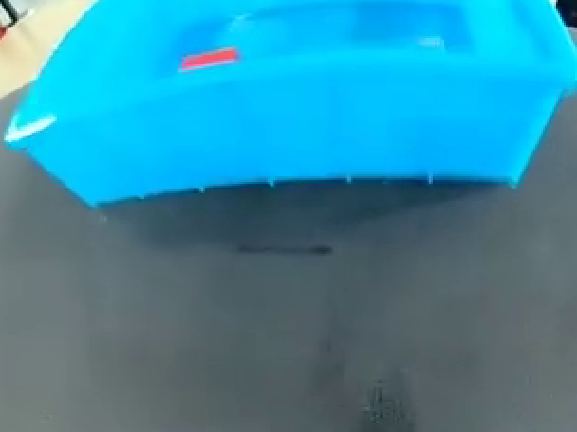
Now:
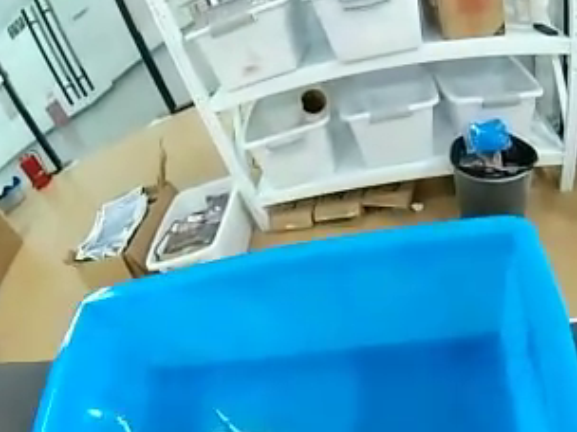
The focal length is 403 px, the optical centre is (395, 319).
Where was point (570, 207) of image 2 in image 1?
hidden
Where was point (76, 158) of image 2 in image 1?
[32, 8]
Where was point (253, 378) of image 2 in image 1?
[267, 15]
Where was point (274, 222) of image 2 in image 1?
hidden
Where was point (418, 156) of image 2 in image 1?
out of view
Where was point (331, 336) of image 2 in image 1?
out of view
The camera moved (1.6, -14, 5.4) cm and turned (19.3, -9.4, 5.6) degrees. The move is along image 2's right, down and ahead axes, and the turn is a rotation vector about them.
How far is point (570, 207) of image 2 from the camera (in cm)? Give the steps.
In image 1: hidden, so can't triangulate
Depth ≈ 122.6 cm
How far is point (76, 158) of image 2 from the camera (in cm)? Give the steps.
In image 1: (32, 8)
Lens distortion: too large to triangulate
Depth ≈ 266.4 cm
